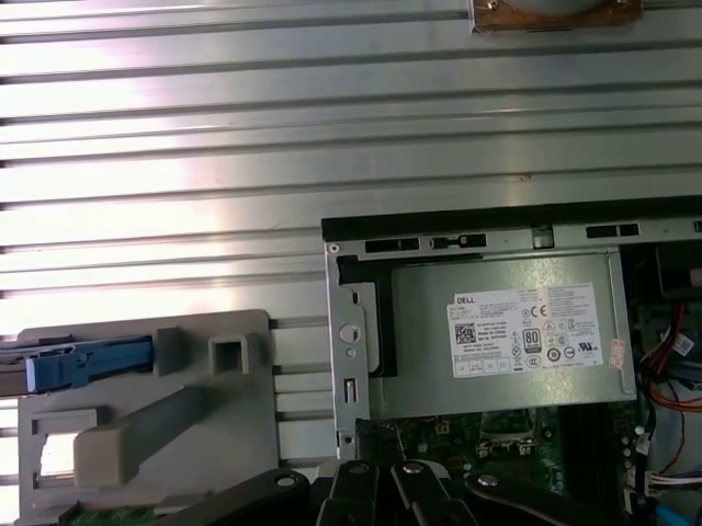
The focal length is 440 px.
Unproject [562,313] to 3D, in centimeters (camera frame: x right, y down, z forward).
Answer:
(10.9, 2.4, 22.2)

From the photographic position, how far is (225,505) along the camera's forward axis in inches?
3.74

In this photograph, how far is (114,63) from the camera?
39.9 centimetres

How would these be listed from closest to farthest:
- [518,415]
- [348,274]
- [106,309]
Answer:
1. [348,274]
2. [518,415]
3. [106,309]

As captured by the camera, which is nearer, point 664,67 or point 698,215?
point 698,215

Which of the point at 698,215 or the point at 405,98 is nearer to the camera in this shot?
the point at 698,215

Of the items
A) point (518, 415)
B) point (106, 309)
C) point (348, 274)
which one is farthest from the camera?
point (106, 309)

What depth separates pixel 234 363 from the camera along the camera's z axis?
35.6cm

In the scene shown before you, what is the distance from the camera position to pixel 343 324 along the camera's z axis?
207mm

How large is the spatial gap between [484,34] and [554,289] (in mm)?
290

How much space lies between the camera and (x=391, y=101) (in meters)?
0.395

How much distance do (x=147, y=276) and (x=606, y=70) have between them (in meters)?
0.459

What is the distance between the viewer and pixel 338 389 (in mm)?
204

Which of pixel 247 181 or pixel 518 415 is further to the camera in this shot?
pixel 247 181

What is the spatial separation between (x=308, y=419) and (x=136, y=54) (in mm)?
368

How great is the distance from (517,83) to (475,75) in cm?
3.9

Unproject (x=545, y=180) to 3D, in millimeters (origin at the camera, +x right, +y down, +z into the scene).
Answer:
(175, -79, 389)

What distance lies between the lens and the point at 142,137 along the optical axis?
0.393 meters

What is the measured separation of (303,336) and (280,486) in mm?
274

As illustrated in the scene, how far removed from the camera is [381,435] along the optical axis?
15.1 cm

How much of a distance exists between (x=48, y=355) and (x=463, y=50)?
40.1 centimetres

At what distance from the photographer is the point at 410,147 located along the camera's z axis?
0.392 m

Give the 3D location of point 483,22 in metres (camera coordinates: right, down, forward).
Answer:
(0.120, -0.224, 0.392)
